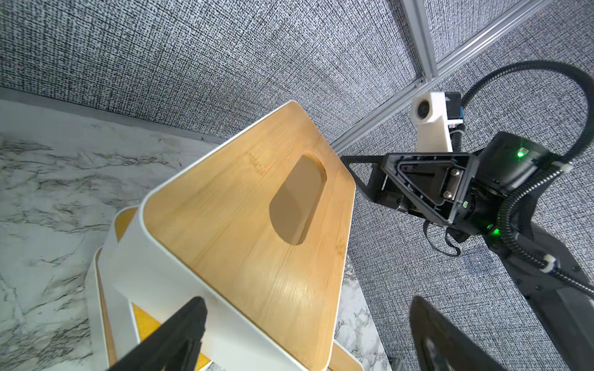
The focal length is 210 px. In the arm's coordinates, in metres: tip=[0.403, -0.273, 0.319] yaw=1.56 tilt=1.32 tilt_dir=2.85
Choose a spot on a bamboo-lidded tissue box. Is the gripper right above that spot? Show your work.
Bamboo-lidded tissue box: pixel (236, 235)
Spot straight below the gripper: (278, 313)
Error right in the image ≈ -0.032 m
Error up in the image ≈ 0.028 m
Image right, in the arm's axes = (cos(yaw), sin(yaw)) = (cos(1.56), sin(1.56)) = (0.011, 1.000)
Image up, in the arm's axes = (-sin(yaw), cos(yaw)) = (-1.000, 0.011)
Move = error right × image right + error up × image up = -0.032 × (0.011, 1.000) + 0.028 × (-1.000, 0.011) = (-0.028, -0.032) m
Target = tip + move = (0.403, -0.273) + (-0.028, -0.032) = (0.375, -0.305) m
Distance to move = √((-0.028)² + (-0.032)²) = 0.043 m
Lined up (within 0.02 m)? 0.043 ≥ 0.02, so no
